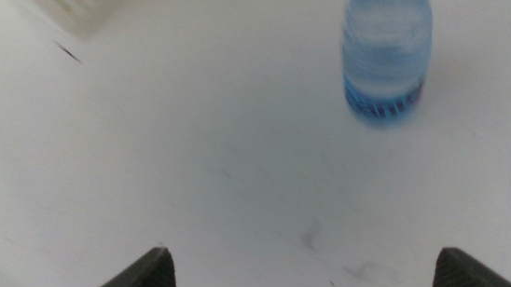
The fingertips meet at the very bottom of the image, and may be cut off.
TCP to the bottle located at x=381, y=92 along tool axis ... 20.9 centimeters
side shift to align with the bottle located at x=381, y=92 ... 6.6 centimeters right
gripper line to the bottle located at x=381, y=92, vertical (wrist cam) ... 1.4 centimeters up
